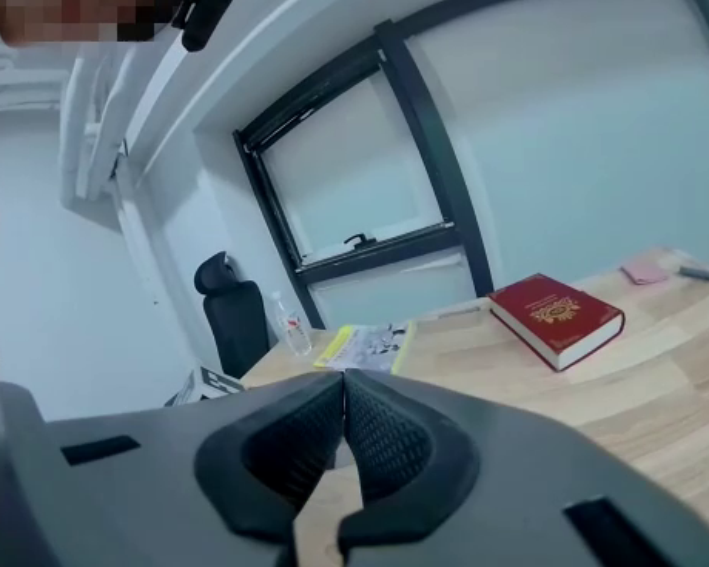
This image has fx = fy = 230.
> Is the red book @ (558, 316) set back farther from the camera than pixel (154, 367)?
No
